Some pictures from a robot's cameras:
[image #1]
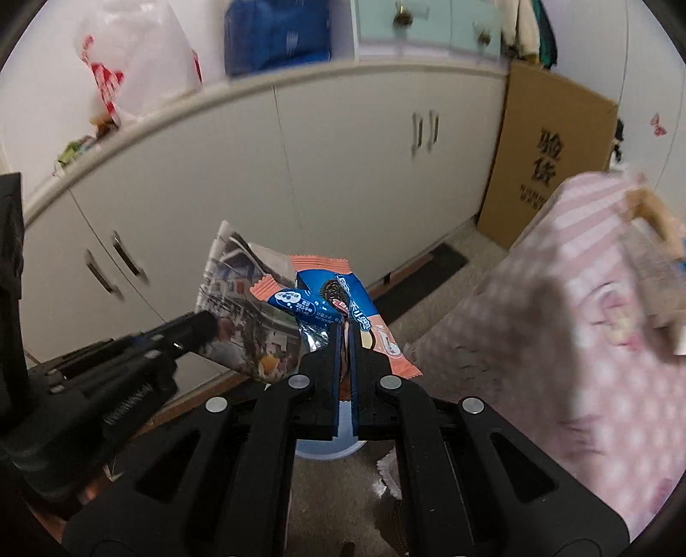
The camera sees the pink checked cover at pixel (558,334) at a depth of 11 cm.
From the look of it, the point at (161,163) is 32 cm from the camera.
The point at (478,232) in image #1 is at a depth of 119 cm.
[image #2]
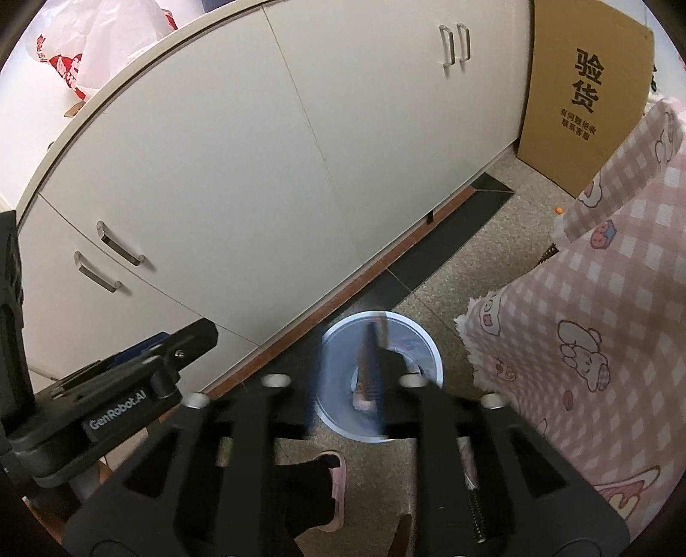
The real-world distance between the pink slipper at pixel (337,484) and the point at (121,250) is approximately 69 cm.
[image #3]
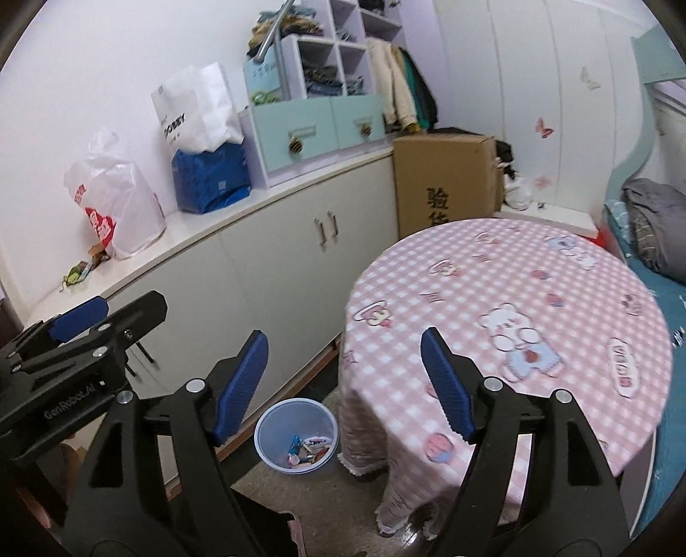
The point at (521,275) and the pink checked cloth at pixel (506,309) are 10 cm apart.
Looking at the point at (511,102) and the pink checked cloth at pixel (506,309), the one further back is the point at (511,102).
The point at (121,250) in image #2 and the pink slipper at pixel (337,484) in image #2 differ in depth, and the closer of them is the point at (121,250) in image #2.
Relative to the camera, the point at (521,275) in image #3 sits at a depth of 37 cm.
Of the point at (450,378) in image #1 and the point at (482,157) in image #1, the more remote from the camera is the point at (482,157) in image #1.
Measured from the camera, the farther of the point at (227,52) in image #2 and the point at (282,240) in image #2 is the point at (282,240) in image #2.
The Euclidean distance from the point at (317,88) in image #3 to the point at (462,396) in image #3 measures 113 cm.
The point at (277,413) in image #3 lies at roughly 71 cm from the camera.
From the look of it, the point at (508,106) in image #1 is 74 cm from the camera.
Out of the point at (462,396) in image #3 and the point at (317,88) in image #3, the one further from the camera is the point at (317,88) in image #3.
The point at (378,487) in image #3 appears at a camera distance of 63 cm.
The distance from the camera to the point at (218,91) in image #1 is 31 cm.
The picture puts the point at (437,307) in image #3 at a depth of 35 cm.
